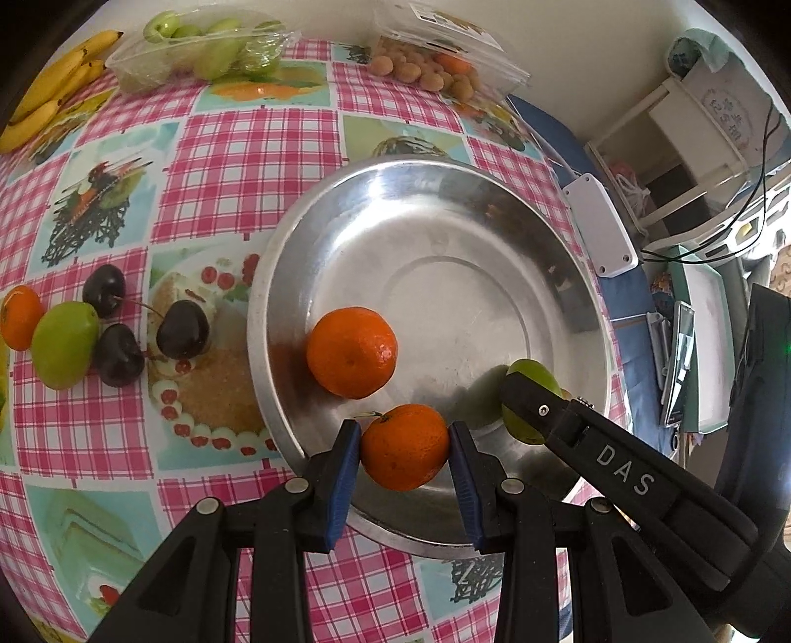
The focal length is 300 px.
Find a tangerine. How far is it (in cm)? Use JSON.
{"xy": [405, 447], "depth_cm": 10.0}
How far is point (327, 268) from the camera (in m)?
0.152
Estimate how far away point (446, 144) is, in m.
0.220
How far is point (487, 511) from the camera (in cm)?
6.7
